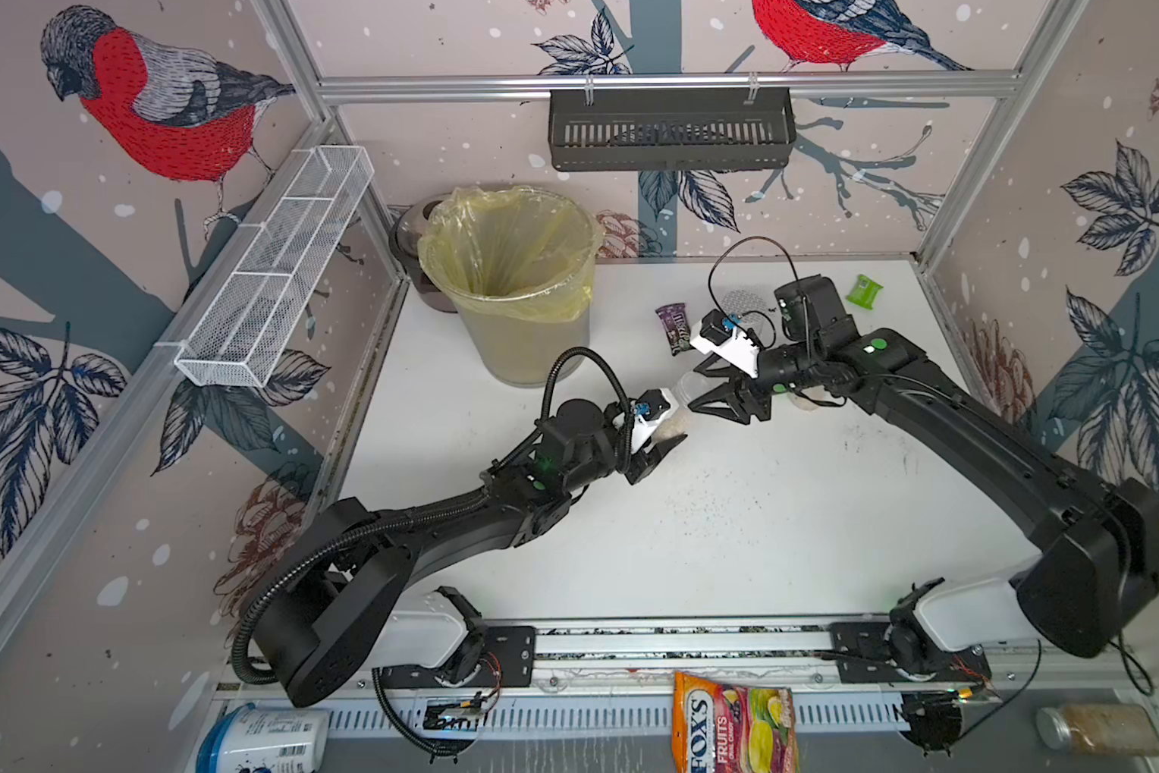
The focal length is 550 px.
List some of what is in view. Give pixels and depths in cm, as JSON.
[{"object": "white wire shelf", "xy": [233, 343], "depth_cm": 71.0}, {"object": "bin with yellow bag", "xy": [516, 267], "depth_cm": 105.1}, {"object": "white blue-lid container", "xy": [252, 742], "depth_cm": 63.8}, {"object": "black hanging basket", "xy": [600, 130], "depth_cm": 108.7}, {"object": "Fox's candy bag", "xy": [718, 731], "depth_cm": 66.8}, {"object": "grey metal bowl", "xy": [408, 221], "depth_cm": 109.7}]
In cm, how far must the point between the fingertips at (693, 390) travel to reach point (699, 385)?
2.5
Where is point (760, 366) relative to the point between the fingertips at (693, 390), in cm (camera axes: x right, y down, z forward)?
7.4, -4.1, -7.5
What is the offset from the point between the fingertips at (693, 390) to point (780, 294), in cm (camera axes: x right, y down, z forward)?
8.9, -12.8, -11.4
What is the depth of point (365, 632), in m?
0.432
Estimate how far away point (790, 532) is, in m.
0.868
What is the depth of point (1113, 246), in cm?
74.3
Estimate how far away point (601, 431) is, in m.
0.650
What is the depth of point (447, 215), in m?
0.917
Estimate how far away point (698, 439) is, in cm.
96.5
